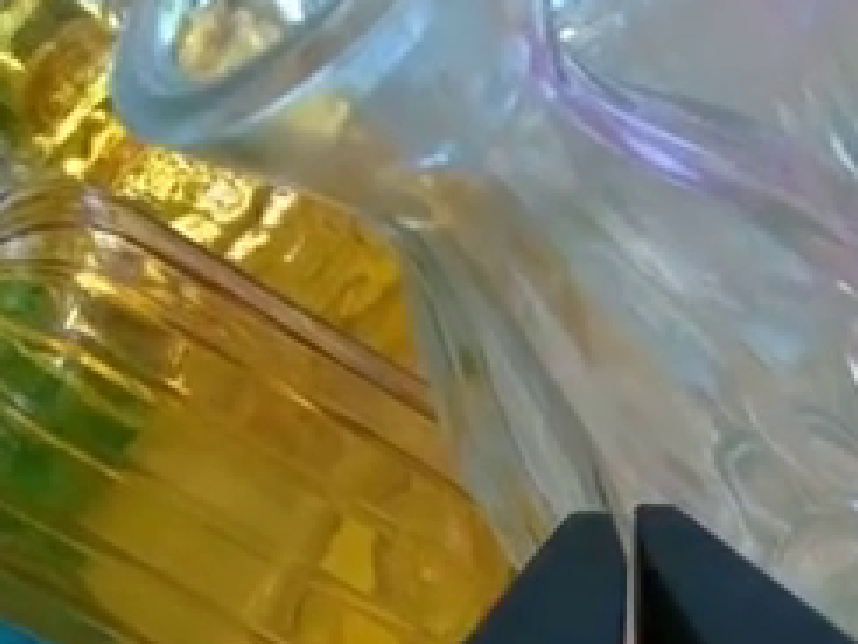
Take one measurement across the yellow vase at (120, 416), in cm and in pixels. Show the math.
Physical size ≈ 5.4 cm
Edge pixels: (14, 616), (205, 258)
Size in the image = √((205 − 14)² + (616 − 258)²) = 406 px
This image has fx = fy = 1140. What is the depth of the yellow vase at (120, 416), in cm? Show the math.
Distance from the camera = focal length × physical size / size in the image = 1140 × 5.4 / 406 = 15.2 cm
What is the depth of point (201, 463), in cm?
15.1
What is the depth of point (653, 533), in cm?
9.8
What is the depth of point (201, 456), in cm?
15.1
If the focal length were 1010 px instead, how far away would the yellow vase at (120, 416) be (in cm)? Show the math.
Distance from the camera = focal length × physical size / size in the image = 1010 × 5.4 / 406 = 13.4 cm
